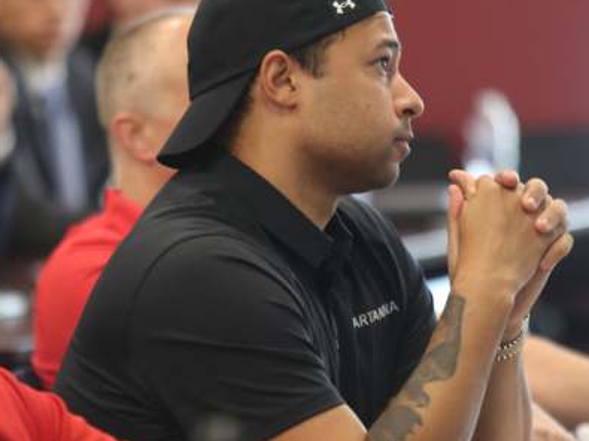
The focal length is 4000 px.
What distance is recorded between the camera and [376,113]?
16.8 feet

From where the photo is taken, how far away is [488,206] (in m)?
4.97

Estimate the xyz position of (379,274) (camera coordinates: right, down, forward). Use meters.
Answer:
(0.12, 0.07, 5.45)

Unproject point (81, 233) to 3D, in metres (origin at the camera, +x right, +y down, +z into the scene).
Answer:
(-0.34, 0.02, 6.45)

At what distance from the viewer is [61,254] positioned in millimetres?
6344

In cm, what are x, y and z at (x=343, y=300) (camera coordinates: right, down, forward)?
(6, 10, 524)

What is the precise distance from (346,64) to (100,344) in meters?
0.50

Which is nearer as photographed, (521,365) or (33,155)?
(521,365)

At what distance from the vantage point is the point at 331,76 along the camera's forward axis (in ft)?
16.7

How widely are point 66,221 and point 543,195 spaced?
6.66 m

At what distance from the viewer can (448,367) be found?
4.79m

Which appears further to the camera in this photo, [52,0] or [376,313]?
[52,0]

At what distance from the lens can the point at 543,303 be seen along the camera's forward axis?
1360 cm

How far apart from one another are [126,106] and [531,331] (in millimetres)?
4139

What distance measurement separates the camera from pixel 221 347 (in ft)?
15.4

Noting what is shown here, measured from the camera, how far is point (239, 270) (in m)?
4.77

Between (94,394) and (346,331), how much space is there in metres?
0.42

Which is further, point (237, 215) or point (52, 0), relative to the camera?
point (52, 0)

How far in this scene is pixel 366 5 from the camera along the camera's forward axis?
5.13 m

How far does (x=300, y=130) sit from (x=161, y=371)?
479 mm

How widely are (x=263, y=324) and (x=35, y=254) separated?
7058 millimetres
